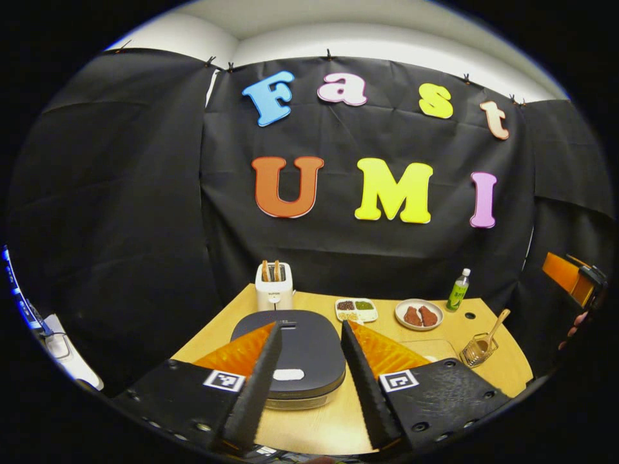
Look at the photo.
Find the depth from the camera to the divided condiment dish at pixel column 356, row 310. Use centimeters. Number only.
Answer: 66.3
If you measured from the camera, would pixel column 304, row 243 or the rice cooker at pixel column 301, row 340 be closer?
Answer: rice cooker at pixel column 301, row 340
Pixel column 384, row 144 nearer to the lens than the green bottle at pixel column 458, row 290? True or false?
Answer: False.
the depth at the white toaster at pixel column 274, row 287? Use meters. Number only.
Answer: 0.567
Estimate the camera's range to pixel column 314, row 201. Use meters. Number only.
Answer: 0.850
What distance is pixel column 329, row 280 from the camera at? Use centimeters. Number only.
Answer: 86.7
